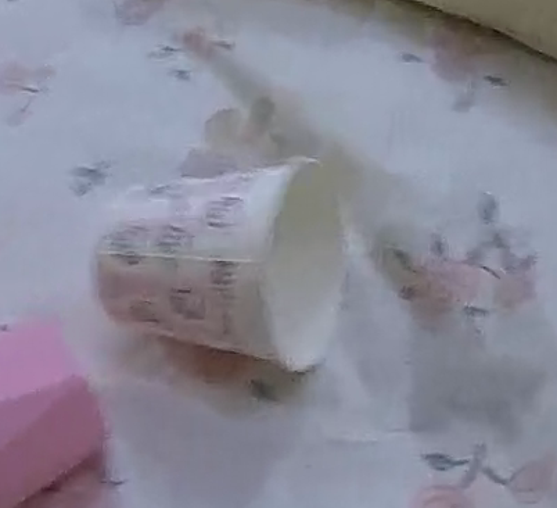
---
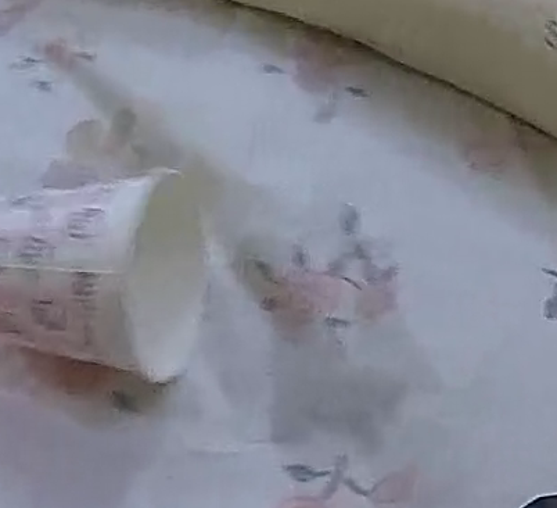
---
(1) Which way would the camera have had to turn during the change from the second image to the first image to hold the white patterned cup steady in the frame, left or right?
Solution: Right
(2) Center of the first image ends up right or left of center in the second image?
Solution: Left
